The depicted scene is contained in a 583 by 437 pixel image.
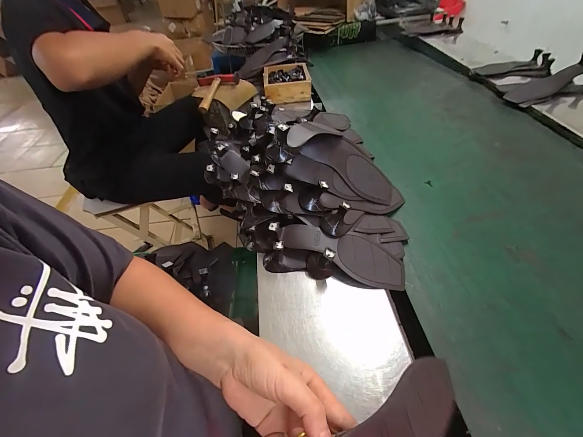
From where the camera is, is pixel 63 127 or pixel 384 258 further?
pixel 63 127

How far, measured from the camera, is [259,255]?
1.558 feet

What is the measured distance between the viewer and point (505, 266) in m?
0.443

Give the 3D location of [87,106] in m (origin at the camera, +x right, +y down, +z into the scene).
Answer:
(-0.593, -0.326, 0.767)

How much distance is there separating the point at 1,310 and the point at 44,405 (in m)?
0.061

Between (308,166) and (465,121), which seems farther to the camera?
(465,121)

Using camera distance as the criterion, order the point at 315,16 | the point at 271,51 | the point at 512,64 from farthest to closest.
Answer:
the point at 315,16 → the point at 271,51 → the point at 512,64

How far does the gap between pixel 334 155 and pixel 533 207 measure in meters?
0.418

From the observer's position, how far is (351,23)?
62.04 inches

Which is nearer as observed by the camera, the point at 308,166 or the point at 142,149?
the point at 308,166

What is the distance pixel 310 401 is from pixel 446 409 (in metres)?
0.197

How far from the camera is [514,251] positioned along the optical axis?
18.27 inches

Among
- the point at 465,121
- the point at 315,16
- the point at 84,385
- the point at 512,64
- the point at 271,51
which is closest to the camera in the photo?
the point at 84,385

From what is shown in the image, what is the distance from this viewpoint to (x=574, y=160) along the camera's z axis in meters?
0.612

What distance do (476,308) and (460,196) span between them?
25.4 centimetres

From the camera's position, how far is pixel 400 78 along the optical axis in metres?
1.252

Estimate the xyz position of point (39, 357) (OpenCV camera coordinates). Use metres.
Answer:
(-0.153, 0.084, 0.161)

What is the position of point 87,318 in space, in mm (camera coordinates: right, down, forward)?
(-144, 71, 187)

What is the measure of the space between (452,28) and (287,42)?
859 mm

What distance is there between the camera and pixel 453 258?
460 millimetres

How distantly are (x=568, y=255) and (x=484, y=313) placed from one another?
0.215m

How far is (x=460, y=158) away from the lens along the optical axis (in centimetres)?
66.8

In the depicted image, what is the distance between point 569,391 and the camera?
327mm
